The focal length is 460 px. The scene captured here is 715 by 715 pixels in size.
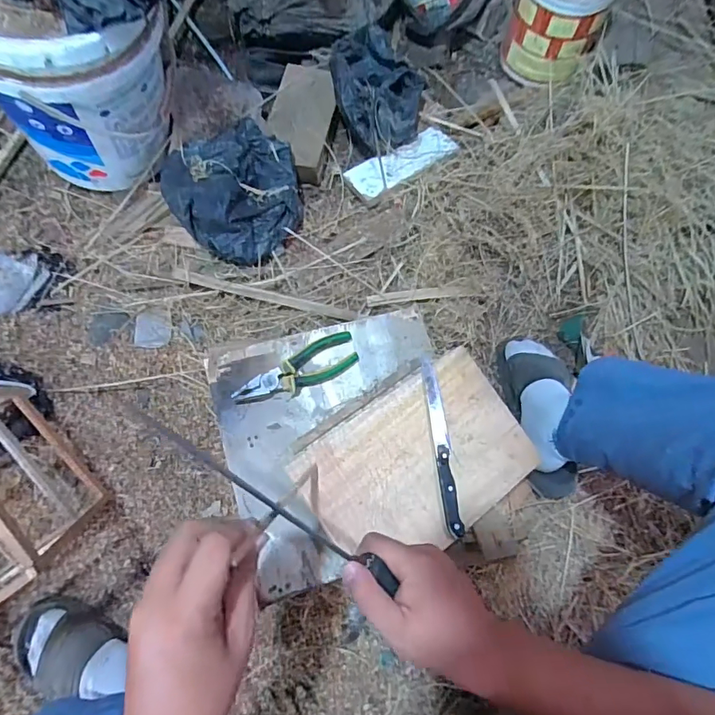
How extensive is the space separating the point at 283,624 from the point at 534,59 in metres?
1.118

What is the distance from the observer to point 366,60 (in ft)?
2.929

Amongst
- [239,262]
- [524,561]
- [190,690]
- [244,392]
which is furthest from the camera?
[239,262]

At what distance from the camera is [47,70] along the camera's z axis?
59.3 centimetres

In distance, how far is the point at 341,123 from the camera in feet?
3.139

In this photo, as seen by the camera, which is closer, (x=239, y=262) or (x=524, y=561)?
(x=524, y=561)

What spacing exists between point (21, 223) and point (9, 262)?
126 millimetres

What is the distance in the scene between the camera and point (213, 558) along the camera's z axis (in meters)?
0.275

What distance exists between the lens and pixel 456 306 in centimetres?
83.5

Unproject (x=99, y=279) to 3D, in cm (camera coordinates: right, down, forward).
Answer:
(-48.0, -14.5, 86.3)

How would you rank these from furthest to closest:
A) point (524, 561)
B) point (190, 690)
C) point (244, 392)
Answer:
point (524, 561) → point (244, 392) → point (190, 690)

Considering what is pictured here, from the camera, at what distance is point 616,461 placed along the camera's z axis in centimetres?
56.9

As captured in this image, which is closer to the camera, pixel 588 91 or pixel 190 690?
pixel 190 690

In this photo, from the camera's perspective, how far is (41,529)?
2.453 feet

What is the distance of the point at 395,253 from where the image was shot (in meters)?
0.878

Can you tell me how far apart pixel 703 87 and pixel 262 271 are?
89.4cm

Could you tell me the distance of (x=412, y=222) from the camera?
879 mm

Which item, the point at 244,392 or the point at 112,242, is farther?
the point at 112,242

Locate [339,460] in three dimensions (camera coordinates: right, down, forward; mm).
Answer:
(-22, 125, 561)

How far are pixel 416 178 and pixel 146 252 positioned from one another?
0.539m

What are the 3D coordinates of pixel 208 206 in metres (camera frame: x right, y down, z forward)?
(-0.257, -0.260, 0.799)

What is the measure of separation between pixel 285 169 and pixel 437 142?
1.014 ft

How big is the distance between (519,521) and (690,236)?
0.550 m
